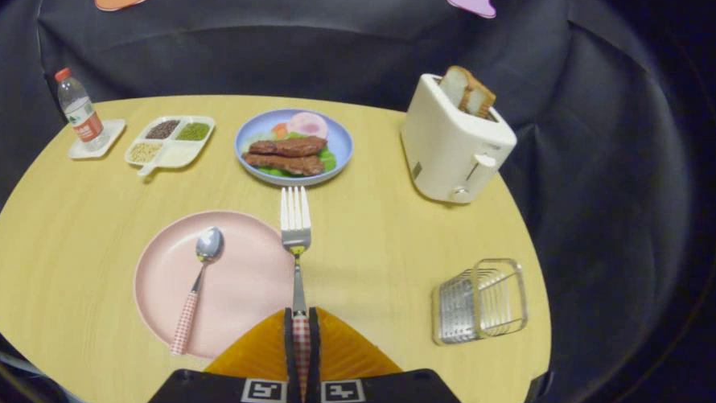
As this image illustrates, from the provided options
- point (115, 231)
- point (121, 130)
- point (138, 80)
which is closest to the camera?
point (115, 231)

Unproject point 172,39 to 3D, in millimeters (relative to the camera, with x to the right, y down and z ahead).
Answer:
(-461, -506, 415)

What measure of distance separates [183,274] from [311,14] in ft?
2.231

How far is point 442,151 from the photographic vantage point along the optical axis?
0.372 metres

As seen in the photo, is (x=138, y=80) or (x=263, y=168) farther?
(x=138, y=80)

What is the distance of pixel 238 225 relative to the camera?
30.9 centimetres

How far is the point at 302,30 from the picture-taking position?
500mm

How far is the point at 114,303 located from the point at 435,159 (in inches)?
20.34

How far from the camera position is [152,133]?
0.374 m

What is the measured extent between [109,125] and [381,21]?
73.1cm

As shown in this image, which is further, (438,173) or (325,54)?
(325,54)

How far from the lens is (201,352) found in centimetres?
19.4

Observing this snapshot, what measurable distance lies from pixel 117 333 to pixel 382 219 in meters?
0.424

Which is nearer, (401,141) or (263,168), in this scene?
(263,168)

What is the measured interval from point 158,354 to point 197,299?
0.101 meters

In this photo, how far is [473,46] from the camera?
57.0 cm

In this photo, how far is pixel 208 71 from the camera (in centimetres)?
53.5

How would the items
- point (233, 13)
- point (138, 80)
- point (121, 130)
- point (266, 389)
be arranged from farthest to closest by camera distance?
1. point (138, 80)
2. point (233, 13)
3. point (121, 130)
4. point (266, 389)

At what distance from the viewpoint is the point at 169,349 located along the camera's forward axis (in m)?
0.184

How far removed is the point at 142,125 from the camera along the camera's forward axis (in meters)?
0.400

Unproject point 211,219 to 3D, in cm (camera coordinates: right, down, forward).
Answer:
(-18.7, 2.7, 29.7)

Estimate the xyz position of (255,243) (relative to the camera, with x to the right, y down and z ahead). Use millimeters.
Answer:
(-129, 62, 308)

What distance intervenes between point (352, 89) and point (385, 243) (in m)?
0.524
